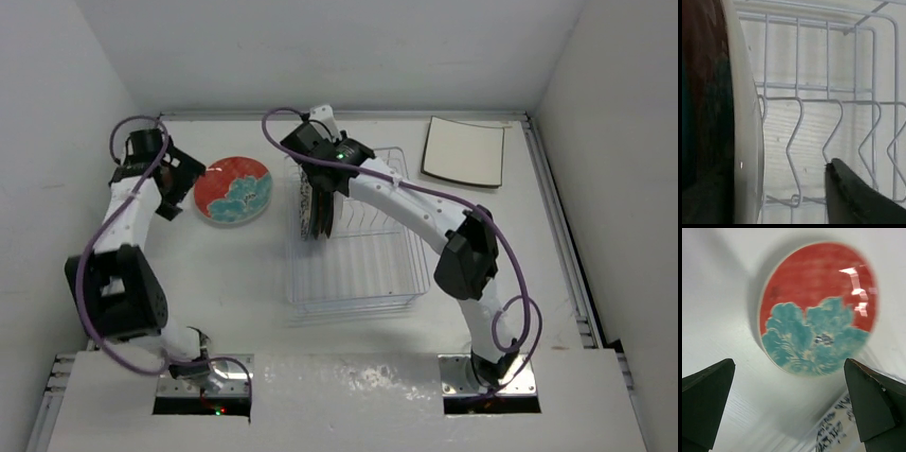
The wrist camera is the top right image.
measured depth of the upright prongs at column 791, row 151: 35.7 cm.
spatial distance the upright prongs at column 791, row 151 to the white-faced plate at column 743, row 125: 23.3 cm.
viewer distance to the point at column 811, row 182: 36.3 cm.
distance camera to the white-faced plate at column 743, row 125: 12.7 cm.
